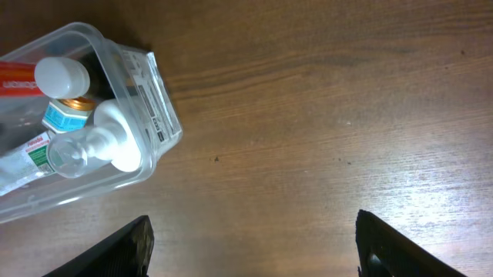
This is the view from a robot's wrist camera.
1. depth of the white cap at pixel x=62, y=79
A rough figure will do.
180 mm from the camera.
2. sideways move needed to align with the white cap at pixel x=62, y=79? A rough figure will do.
About 132 mm left.
